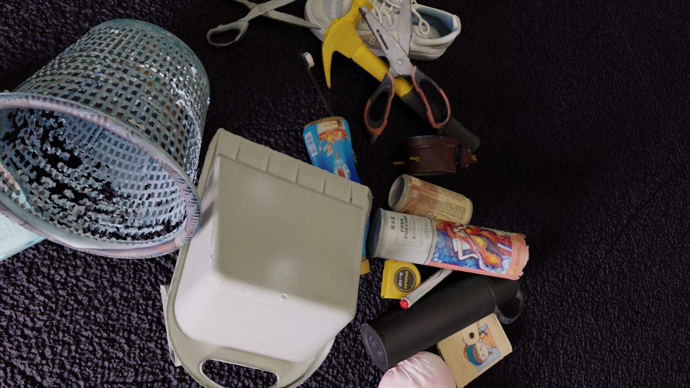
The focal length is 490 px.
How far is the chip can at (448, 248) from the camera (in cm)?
70.5
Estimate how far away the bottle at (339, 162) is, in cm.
68.8
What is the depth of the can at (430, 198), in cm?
74.0
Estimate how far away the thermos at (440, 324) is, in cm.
70.8
